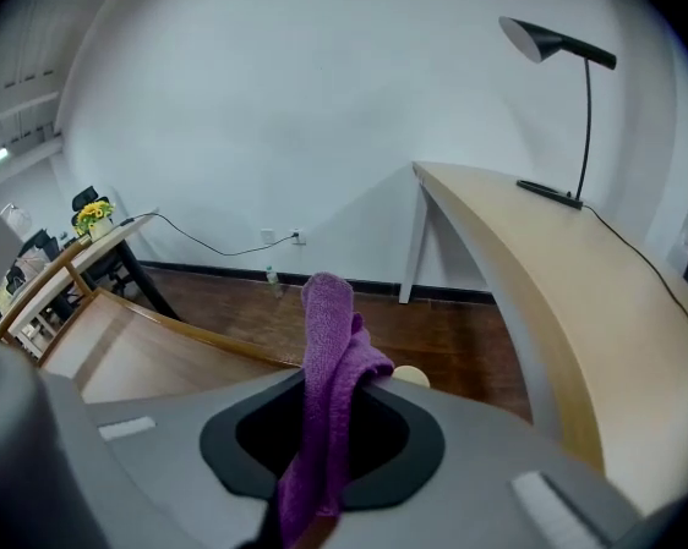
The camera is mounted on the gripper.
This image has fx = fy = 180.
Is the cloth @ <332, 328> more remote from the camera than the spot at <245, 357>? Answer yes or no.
No
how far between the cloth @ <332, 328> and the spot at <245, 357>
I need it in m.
The segment joining the cloth @ <332, 328> and the spot at <245, 357> has a length of 0.115 meters.
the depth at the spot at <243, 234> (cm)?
From the viewpoint of this photo, the spot at <243, 234> is 102.7 centimeters away.
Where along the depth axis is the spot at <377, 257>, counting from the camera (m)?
Along the camera's viewing axis, the spot at <377, 257> is 0.939 meters out.
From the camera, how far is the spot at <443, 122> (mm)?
In camera coordinates, the spot at <443, 122> has a depth of 513 millimeters.
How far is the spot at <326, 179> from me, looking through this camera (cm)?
The z-distance from the camera to the spot at <326, 179> is 75.2 centimeters.
